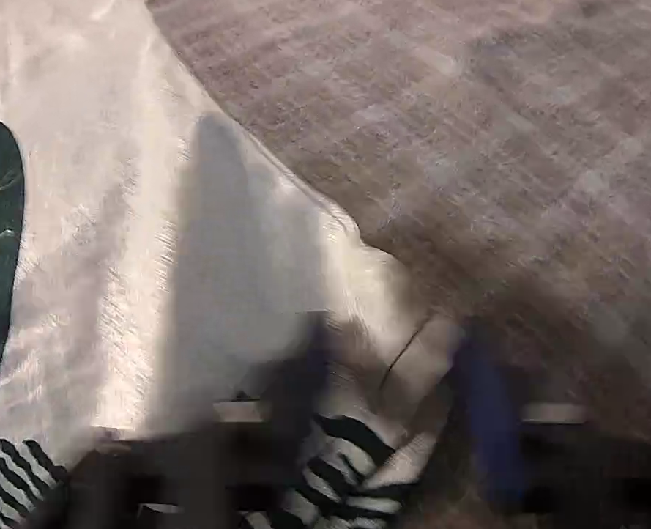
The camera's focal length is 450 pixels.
Work out how far point (557,135) is from the camera's viewpoint. Give it in metres. 0.172 m.
Given point (440,395) and point (508,177), return the one farther from the camera. Point (508,177).
Along the viewing direction, how far away is point (403,390)? Give it in metres. 0.115 m.
Of the two, point (310,505) and point (391,300), which one is farther back? Point (391,300).
